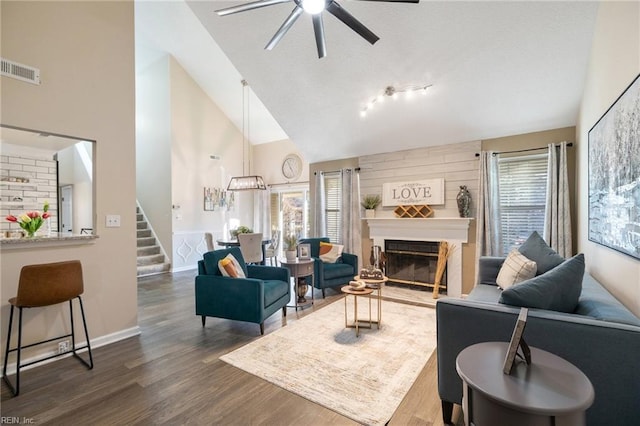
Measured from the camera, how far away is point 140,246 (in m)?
6.91

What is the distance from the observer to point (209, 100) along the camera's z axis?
776 cm

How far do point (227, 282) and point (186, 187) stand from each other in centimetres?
476

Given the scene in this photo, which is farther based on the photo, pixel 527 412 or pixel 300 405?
pixel 300 405

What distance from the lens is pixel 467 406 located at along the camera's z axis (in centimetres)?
119

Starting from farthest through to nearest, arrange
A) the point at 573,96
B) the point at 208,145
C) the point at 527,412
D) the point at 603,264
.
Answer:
1. the point at 208,145
2. the point at 573,96
3. the point at 603,264
4. the point at 527,412

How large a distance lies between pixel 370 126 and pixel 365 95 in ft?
2.31

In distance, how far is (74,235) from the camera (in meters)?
2.79

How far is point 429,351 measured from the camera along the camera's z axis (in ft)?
9.07

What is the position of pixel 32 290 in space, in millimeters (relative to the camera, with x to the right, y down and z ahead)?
(-2260, 609, 2252)

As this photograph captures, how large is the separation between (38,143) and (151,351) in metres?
2.75

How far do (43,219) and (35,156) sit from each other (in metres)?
1.33

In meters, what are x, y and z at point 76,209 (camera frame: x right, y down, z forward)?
(-4.29, -0.06, 5.05)

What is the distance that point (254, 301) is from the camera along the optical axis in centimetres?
309

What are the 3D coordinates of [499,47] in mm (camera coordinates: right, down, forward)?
(2028, -1869, 3236)

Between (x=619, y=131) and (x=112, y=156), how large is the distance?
4365 millimetres

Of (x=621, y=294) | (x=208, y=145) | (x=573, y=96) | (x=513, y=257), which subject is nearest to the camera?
(x=621, y=294)

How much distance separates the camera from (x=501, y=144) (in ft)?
14.5

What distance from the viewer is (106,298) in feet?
9.77

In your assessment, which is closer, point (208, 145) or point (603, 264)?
point (603, 264)

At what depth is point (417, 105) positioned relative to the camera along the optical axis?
4.32 m

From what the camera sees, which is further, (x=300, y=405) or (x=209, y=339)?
(x=209, y=339)

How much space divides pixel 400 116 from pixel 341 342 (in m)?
3.49
